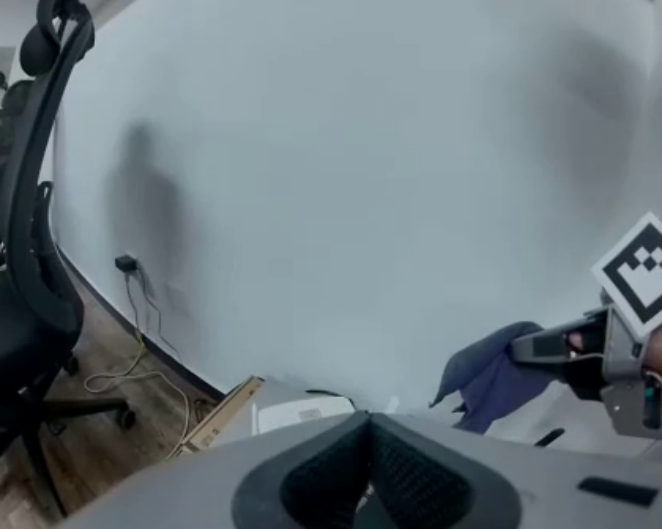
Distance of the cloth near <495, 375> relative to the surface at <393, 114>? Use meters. 0.371m.
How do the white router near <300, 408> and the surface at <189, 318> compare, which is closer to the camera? The white router near <300, 408>.
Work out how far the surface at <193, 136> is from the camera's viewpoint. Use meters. 0.492m.
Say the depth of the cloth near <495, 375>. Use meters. 0.185m.
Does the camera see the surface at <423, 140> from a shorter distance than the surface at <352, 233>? Yes.
